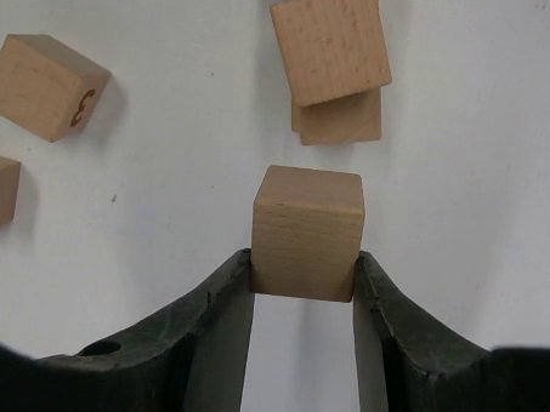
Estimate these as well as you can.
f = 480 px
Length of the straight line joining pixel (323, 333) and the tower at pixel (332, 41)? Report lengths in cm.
That's roughly 16.5cm.
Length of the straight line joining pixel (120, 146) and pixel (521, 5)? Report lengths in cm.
That's roughly 18.7cm.
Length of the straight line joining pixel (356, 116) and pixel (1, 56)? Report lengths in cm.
That's roughly 13.1cm.
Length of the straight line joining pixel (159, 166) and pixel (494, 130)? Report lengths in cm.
That's roughly 15.6cm.
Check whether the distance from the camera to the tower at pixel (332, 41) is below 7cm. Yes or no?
no
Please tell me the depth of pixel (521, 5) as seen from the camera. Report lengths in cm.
Depth: 19.5cm.
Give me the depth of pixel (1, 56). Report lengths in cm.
About 18.2cm from the camera.
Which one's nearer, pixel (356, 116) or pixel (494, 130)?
That would be pixel (356, 116).
